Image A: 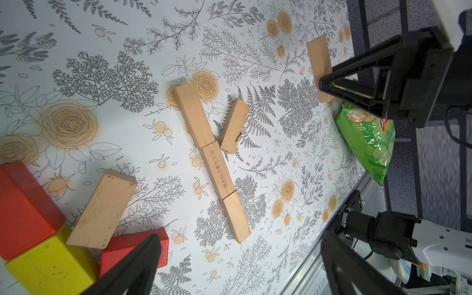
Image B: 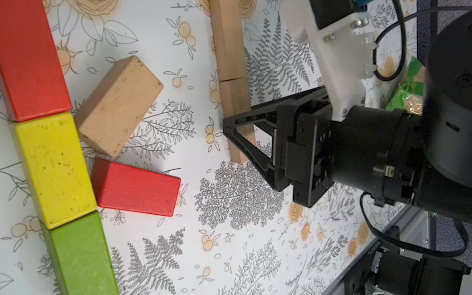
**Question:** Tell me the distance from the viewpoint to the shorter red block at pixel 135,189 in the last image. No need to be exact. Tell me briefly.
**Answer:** Looks like 20 centimeters.

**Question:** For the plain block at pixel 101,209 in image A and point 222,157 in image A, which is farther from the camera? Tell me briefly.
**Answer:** Point 222,157 in image A is the more distant one.

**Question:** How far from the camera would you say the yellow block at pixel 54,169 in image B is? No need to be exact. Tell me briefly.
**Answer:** About 16 centimeters.

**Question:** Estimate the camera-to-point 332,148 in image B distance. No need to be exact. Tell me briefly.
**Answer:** 23 centimeters.

